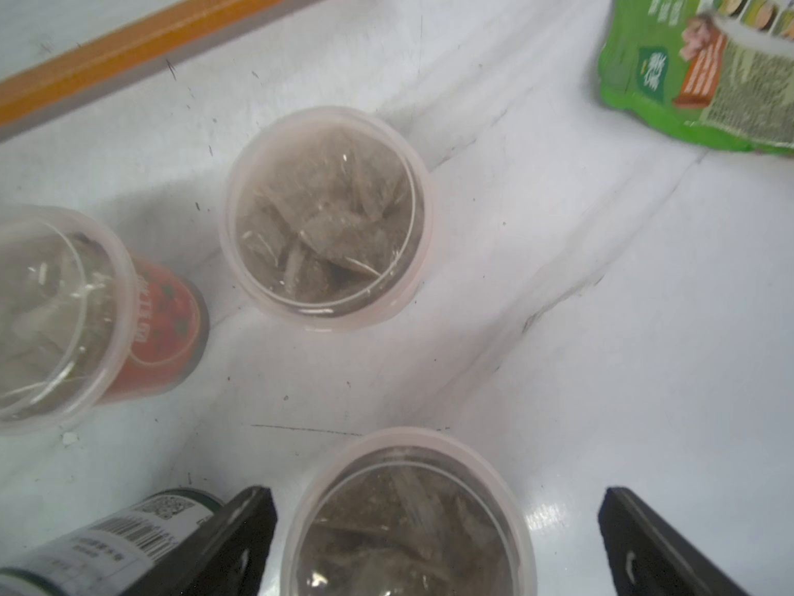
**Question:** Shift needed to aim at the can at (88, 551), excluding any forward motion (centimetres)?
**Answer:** left by 11.6 centimetres; down by 3.0 centimetres

